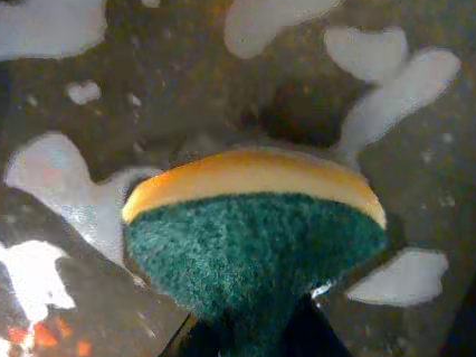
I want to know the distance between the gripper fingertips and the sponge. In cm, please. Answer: 3.1 centimetres
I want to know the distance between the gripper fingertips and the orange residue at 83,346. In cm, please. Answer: 5.5 centimetres
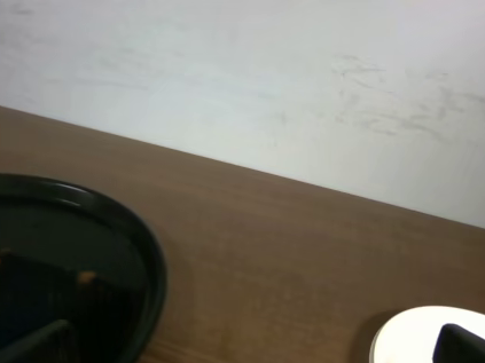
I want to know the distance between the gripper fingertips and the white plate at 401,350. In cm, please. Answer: 26.9 centimetres
